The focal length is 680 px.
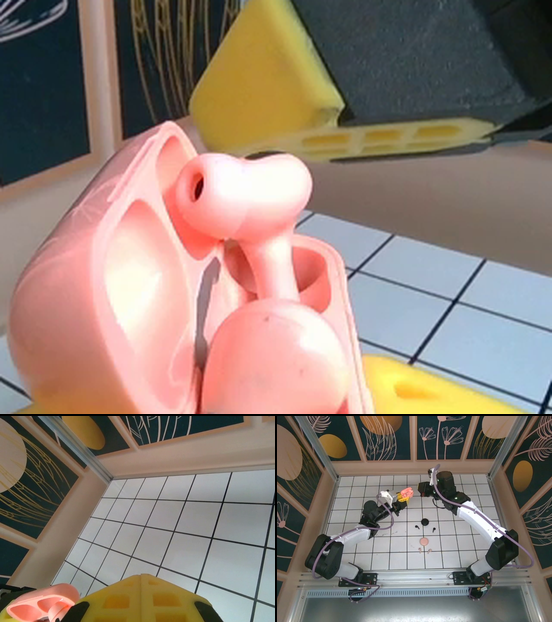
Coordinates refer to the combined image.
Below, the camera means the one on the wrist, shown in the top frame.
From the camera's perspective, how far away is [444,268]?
2.263 feet

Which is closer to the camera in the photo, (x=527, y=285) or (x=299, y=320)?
(x=299, y=320)

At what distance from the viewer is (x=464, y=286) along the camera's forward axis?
659 millimetres

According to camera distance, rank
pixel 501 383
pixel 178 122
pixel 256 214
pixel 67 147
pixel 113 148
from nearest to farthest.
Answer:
pixel 256 214 < pixel 501 383 < pixel 67 147 < pixel 113 148 < pixel 178 122

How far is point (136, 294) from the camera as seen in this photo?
0.08 m

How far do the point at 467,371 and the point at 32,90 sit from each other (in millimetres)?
429

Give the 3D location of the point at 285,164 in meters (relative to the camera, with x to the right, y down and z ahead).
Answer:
(0.001, -0.006, 0.097)

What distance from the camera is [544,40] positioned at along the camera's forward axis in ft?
0.44

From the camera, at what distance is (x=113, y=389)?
6.9 centimetres

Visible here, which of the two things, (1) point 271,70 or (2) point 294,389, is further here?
(1) point 271,70

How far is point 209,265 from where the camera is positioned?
0.09 m

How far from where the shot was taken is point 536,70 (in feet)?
0.43

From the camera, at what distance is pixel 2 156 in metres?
0.57

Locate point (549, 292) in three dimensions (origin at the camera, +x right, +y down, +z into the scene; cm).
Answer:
(25.6, 7.9, 65.1)

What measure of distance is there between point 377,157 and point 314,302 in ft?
0.27

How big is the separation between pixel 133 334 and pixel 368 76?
7.5cm

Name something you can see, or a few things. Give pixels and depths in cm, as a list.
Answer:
- open pink charging case (102, 312): 6.7 cm
